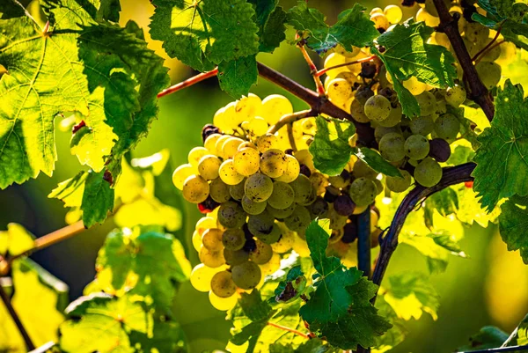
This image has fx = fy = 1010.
Prompt: In terms of depth, which comes first from the camera: the large grape leaf at (340, 299) or the green grape at (275, 108)?
Response: The large grape leaf, I think.

Prompt: Find the real distance, not the image one, between the large grape leaf at (340, 299) and the green grape at (275, 108).
Response: Just about 12.9 centimetres.

Prompt: How far away from the viewer does the grape stem at (289, 329) sit?
Response: Close to 53.8 centimetres.

